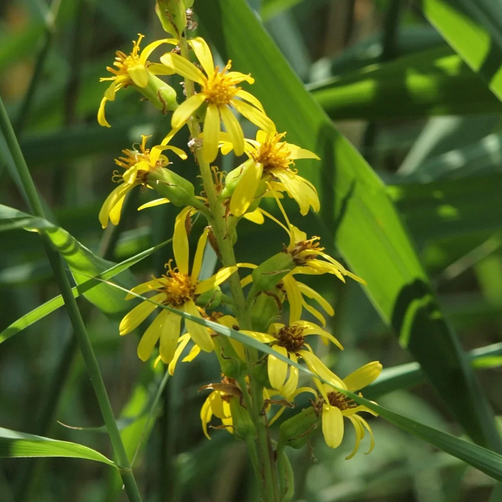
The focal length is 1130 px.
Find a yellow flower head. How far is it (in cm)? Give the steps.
Pixel: (176, 298)
Opposite edges: (144, 360), (191, 209)
Span in the image = sqrt((191 - 144)**2 + (360 - 209)**2) = 158 px
True span ~ 3.4 cm
Depth = focal length * true span / span in the image = 1130 * 3.4 / 158 = 24.3 cm
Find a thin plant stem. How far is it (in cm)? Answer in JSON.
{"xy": [75, 322], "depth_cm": 23.5}
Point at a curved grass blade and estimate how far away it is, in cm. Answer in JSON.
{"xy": [29, 320], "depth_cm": 24.0}
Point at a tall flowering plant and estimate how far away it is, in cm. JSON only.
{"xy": [233, 281], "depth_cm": 24.0}
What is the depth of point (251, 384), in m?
0.241
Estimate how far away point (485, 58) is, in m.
0.294
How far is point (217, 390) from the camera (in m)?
0.242
